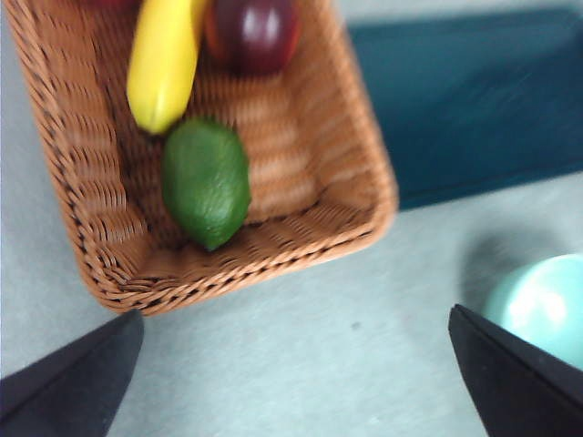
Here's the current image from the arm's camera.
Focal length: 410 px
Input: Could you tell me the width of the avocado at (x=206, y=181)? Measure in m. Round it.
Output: 0.05 metres
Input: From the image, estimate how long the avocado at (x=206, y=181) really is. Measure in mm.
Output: 85 millimetres
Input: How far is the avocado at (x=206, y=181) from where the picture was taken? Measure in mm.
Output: 249 millimetres
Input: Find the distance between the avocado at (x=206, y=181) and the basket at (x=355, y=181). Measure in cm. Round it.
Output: 10 centimetres
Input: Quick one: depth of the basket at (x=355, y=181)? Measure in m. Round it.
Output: 0.28 metres
